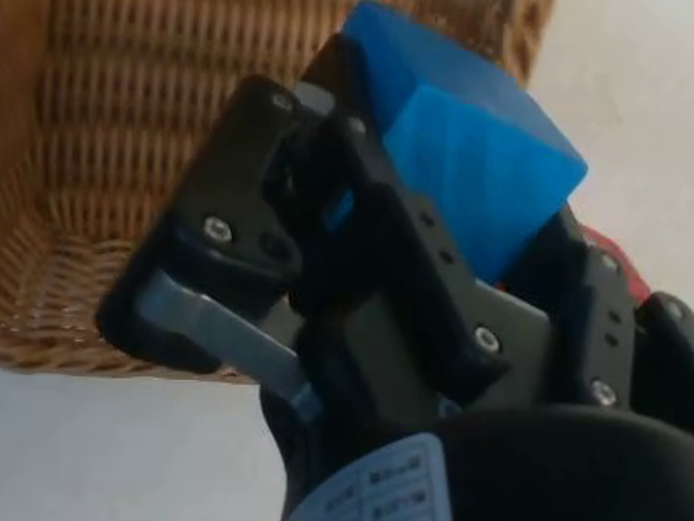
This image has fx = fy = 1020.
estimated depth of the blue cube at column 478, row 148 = 209 mm
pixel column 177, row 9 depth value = 359 mm
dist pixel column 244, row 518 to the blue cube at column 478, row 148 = 356 mm
